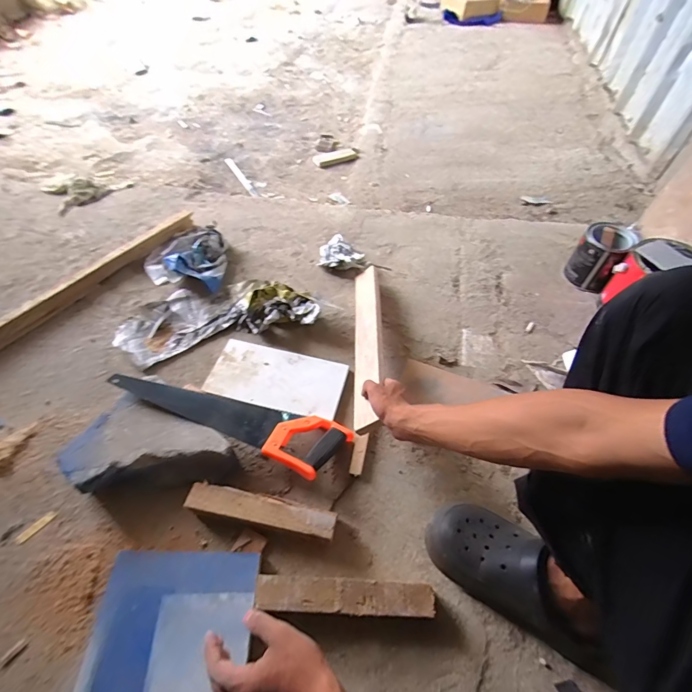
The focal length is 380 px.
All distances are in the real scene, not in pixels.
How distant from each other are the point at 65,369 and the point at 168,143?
102.1 cm

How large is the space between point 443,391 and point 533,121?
1446mm

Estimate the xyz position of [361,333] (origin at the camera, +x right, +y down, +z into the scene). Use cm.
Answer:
(3.2, -2.7, 78.3)

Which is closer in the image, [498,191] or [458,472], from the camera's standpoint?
[458,472]

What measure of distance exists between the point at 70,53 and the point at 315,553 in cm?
261.9

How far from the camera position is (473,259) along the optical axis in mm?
1010

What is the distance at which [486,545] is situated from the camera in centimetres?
54.8

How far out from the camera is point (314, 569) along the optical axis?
0.587 meters

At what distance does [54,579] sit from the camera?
57.8 cm

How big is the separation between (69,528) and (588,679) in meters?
0.800

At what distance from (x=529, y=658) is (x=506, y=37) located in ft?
8.935

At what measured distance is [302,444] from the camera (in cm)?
71.9

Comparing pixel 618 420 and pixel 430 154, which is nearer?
pixel 618 420

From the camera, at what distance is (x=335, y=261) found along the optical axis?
941 mm

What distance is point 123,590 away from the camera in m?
0.549

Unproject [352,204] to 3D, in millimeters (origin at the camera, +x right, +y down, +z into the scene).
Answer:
(20, -439, 1180)

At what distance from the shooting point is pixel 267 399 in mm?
745

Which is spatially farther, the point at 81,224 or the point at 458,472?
the point at 81,224

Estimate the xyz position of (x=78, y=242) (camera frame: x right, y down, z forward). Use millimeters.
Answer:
(-733, -284, 1041)

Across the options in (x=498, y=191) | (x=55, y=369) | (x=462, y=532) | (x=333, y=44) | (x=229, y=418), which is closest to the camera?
(x=462, y=532)

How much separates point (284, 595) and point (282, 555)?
0.071m

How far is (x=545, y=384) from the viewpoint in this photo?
2.567ft

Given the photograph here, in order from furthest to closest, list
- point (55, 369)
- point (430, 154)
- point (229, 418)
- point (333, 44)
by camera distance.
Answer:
point (333, 44)
point (430, 154)
point (55, 369)
point (229, 418)
